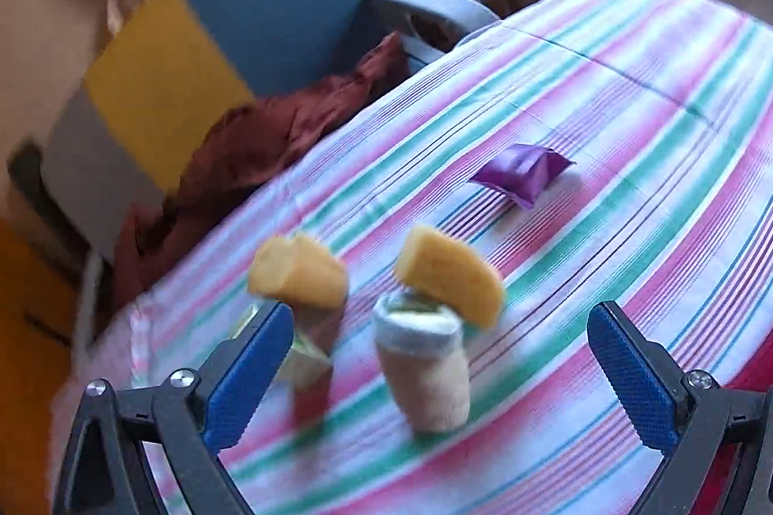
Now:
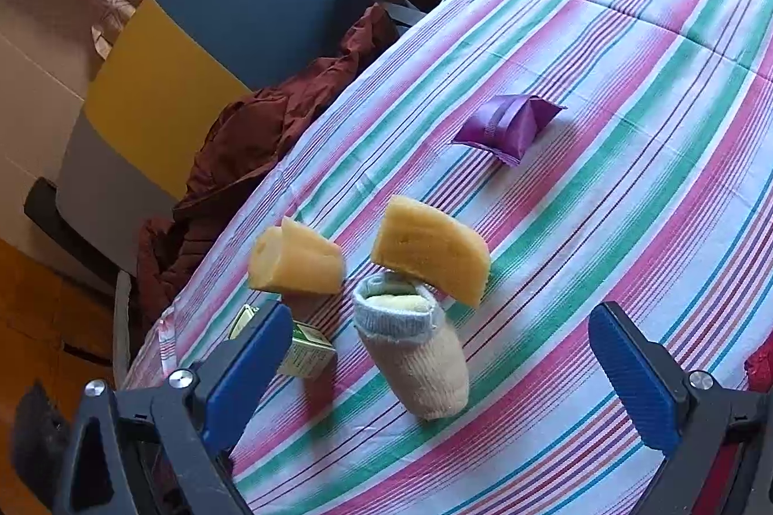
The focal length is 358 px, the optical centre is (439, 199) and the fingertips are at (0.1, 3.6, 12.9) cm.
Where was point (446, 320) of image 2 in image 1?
[461, 340]
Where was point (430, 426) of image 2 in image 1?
[427, 440]
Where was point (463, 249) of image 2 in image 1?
[483, 278]
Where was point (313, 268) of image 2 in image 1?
[320, 281]
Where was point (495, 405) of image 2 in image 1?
[490, 424]
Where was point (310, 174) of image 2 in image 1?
[318, 190]
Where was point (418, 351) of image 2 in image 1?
[434, 366]
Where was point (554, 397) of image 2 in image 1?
[545, 419]
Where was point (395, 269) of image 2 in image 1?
[418, 289]
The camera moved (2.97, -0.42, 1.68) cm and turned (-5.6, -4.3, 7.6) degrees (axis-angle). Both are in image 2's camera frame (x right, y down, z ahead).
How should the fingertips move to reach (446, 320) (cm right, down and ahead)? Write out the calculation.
In image 1: (461, 340)
Lens distortion: small
With the camera's turn undone = (461, 340) rotated by (5.6, 4.3, -7.6) degrees = (503, 296)
Shift in x = 503 − 446 = 57 px
Pixels from centre = 503 − 439 = 64 px
Depth = (focal length × move right − pixels from centre × move ahead) / shift = (358 × 2.97 − 64 × 1.68) / 57 = (1063.26 − 107.52) / 57 = 955.74 / 57 = 16.8 cm
Right of the camera ≈ 0.3 cm
Down from the camera ≈ 5.9 cm
From the fingertips = (right, down, depth) − fingertips = (0.3, 5.9, 16.8) − (0.1, 3.6, 12.9) = (0.2, 2.3, 3.9) cm
Would closing now pinch that exact spot? no
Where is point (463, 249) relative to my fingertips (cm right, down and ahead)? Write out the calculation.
In image 1: (483, 278)
Lens distortion: small
With the camera's turn undone = (483, 278) rotated by (5.6, 4.3, -7.6) degrees = (517, 235)
Shift in x = 517 − 463 = 54 px
Pixels from centre = 517 − 439 = 78 px
Depth = (focal length × move right − pixels from centre × move ahead) / shift = (358 × 2.97 − 78 × 1.68) / 54 = (1063.26 − 131.04) / 54 = 932.22 / 54 = 17.3 cm
Right of the camera = (x − centre x) × depth / focal length = (463 − 439) × 17.3 / 358 = 1.2 cm
Down from the camera = (y − centre y) × depth / focal length = (249 − 199) × 17.3 / 358 = 2.4 cm
From the fingertips = (right, down, depth) − fingertips = (1.2, 2.4, 17.3) − (0.1, 3.6, 12.9) = (1.1, -1.2, 4.4) cm
Would closing now pinch that exact spot? no
